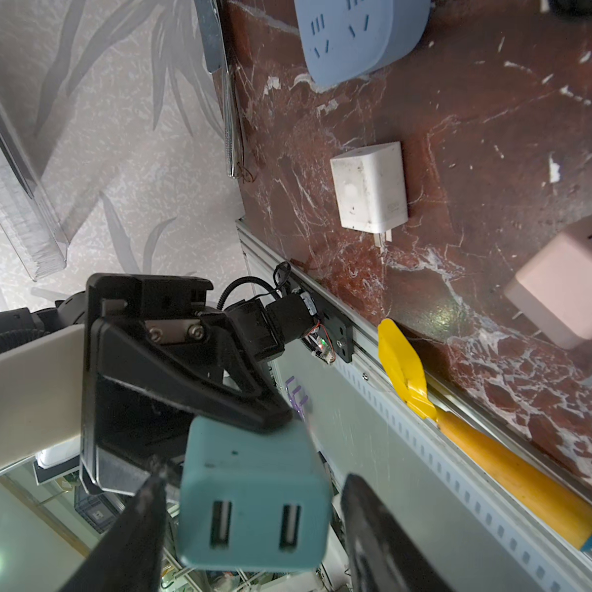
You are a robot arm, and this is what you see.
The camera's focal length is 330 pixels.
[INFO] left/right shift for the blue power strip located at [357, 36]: Right 6.3 centimetres.
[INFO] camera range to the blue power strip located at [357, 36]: 20.4 centimetres.
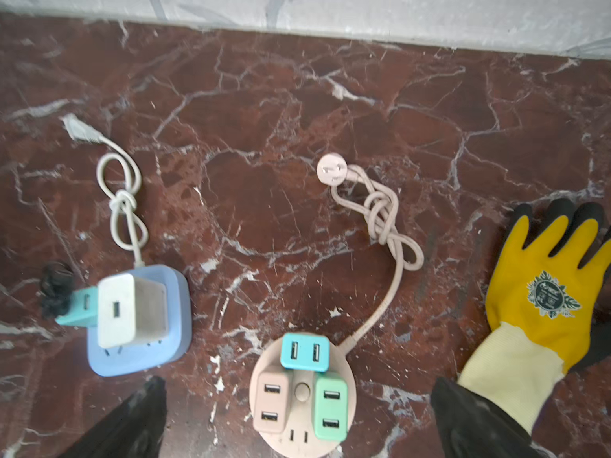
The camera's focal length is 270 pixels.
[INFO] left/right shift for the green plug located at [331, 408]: Right 2.6 centimetres.
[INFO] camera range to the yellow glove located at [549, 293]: 26.7 centimetres.
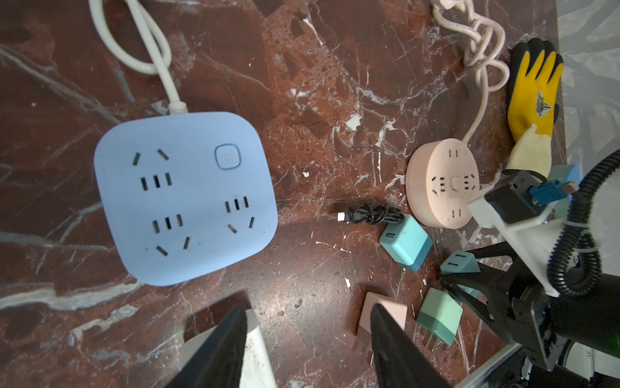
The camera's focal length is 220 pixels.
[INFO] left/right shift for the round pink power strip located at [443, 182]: Right 15.5 centimetres.
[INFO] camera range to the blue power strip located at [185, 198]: 13.8 centimetres.
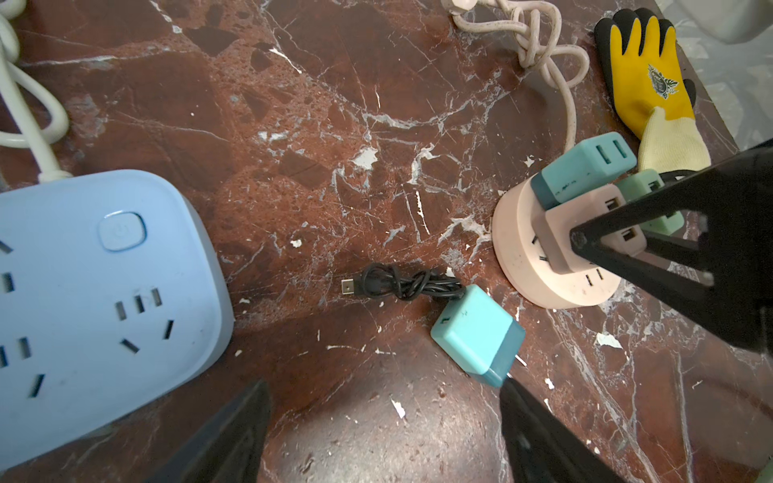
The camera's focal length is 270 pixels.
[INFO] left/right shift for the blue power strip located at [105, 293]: Left 11.5 centimetres.
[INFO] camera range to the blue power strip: 11.2 centimetres.
